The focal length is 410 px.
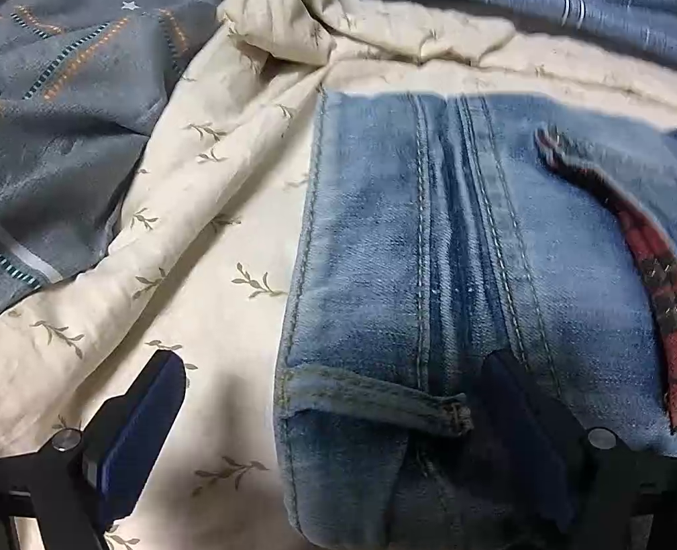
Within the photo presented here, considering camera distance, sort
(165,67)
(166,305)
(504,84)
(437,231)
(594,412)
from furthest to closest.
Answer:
(504,84)
(165,67)
(166,305)
(437,231)
(594,412)

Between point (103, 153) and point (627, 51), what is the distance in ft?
1.437

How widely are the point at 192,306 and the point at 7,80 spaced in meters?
0.172

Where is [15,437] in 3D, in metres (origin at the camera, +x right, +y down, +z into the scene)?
(-0.121, 0.065, 0.111)

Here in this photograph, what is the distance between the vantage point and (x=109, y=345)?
14.3 centimetres

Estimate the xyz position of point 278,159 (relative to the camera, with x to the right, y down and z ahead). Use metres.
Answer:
(-0.033, -0.063, 0.218)

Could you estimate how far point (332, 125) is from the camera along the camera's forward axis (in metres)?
0.140

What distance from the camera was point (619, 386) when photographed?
0.087 m

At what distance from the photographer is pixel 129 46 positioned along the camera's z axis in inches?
7.68

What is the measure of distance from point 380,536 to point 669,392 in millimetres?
85

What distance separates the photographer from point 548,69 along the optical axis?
0.272m

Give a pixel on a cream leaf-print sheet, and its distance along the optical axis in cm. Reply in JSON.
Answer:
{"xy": [211, 292], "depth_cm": 16.9}

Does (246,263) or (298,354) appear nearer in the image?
(298,354)

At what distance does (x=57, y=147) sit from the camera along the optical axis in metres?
0.175

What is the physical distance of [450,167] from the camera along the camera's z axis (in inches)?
5.15

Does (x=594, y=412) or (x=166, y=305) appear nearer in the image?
(x=594, y=412)

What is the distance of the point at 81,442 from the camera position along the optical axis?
2.71 inches

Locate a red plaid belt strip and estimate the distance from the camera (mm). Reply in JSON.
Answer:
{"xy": [673, 299], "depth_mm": 92}

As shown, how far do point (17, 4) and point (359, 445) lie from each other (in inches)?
14.09
